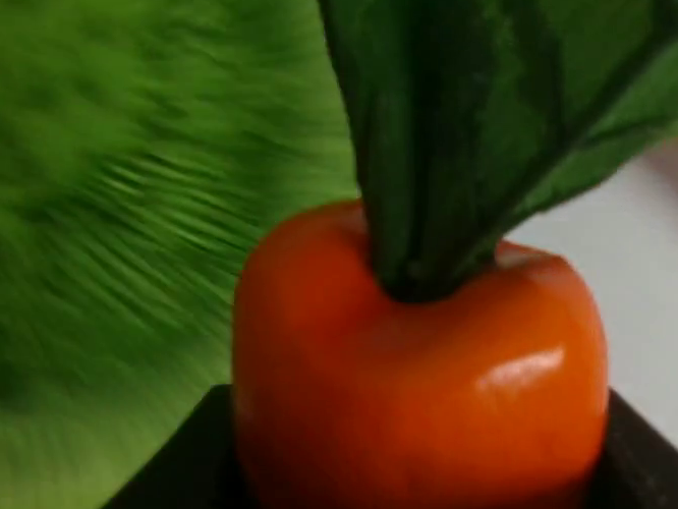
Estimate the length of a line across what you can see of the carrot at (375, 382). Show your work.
Physical span: about 3.6 cm
Opposite edges: (233, 382), (607, 382)
Apparent span = 607 - 233 = 374 px
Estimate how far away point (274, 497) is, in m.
0.09
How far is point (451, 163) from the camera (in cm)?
7.9
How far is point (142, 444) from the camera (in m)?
0.23
